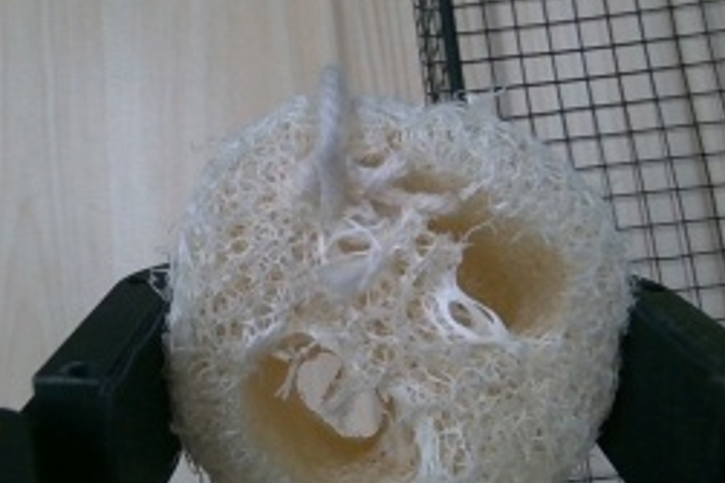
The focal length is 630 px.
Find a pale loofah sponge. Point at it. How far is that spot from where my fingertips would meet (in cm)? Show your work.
Where the fingertips would meet: pixel (372, 293), depth ≈ 11.2 cm
Pale loofah sponge: pixel (402, 296), depth ≈ 6.6 cm
Ahead = object depth - fingertip depth = 6.6 - 11.2 = -4.6 cm
Right of the fingertips ≈ 0.0 cm
Down from the fingertips ≈ -0.2 cm
Total distance = √(ahead² + right² + down²) = √((-4.6)² + 0.0² + (-0.2)²) = 4.6 cm
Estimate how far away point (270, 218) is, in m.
0.07
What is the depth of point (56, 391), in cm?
6.4
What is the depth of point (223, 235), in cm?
6.5
